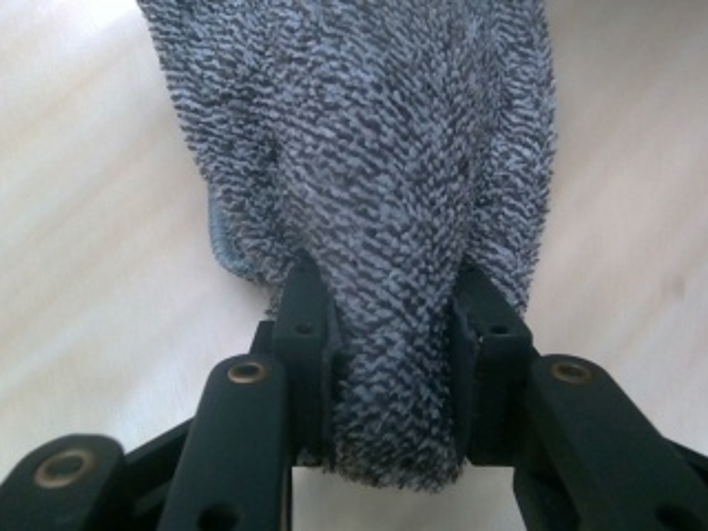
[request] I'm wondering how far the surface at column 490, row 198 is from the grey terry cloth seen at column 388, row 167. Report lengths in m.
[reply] roughly 0.028 m
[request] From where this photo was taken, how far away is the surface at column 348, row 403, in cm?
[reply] I'd say 8.2 cm.
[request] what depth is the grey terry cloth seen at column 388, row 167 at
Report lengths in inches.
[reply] I'd estimate 3.3 in.
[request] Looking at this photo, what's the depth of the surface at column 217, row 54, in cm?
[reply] 9.5 cm, roughly.
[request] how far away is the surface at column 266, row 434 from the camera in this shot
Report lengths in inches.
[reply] I'd estimate 2.3 in.
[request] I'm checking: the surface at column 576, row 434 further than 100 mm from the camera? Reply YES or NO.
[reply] NO
